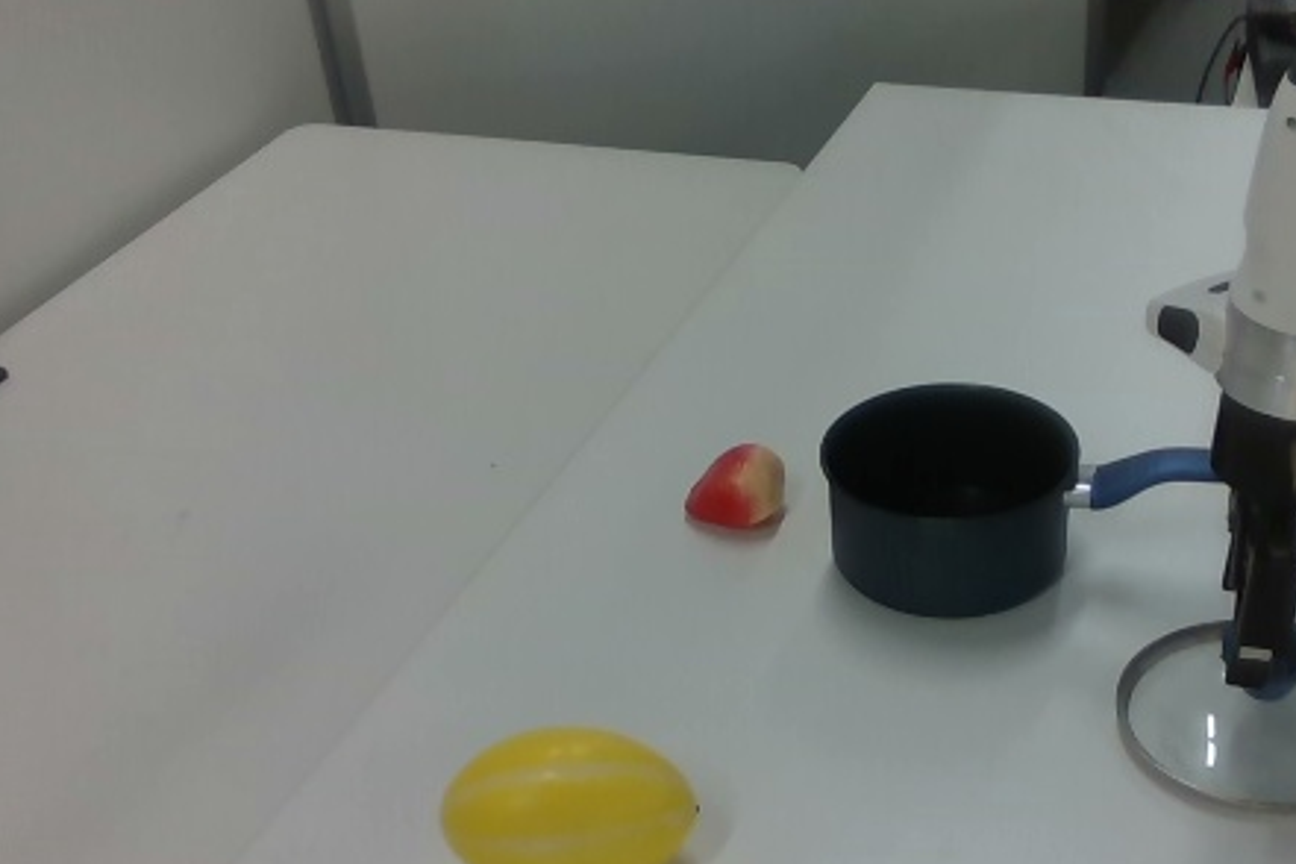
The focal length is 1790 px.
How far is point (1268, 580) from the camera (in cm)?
93.2
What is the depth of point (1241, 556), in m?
0.972
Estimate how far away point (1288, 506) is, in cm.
94.1
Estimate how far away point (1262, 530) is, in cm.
95.0
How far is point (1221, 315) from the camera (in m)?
0.917
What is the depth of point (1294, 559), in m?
0.927
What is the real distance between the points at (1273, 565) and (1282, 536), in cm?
2.8
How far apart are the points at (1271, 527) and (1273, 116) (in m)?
0.219
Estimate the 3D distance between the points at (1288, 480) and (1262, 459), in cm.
1.7
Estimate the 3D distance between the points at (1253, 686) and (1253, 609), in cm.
6.7
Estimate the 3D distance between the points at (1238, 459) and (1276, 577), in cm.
6.5
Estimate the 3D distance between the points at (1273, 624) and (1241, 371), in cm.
14.7
